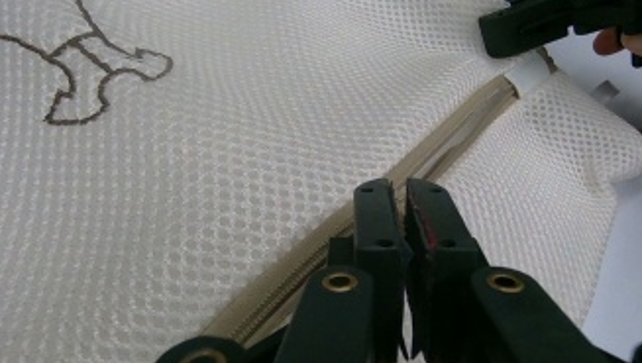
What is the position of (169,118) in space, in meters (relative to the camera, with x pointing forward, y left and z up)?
(0.179, 0.061, 0.025)

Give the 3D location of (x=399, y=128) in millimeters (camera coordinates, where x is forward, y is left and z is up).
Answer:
(189, -35, 24)

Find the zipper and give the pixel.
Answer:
[450,150]

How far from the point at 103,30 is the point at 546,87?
0.227m

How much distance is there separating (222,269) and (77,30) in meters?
0.132

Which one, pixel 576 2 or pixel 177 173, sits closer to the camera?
pixel 177 173

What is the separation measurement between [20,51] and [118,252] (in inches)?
4.06

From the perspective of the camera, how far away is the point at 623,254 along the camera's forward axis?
0.680 ft

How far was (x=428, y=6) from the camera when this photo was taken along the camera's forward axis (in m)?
0.247

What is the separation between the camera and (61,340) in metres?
0.108

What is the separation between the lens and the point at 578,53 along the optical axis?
1.004 feet

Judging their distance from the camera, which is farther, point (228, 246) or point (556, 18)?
point (556, 18)

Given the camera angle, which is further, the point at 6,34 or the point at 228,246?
the point at 6,34

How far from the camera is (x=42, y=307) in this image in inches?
4.54

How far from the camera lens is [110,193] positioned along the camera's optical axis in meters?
0.153

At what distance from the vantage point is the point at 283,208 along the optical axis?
150 millimetres

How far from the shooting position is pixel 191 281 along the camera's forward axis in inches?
4.89

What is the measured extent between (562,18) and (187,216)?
214mm
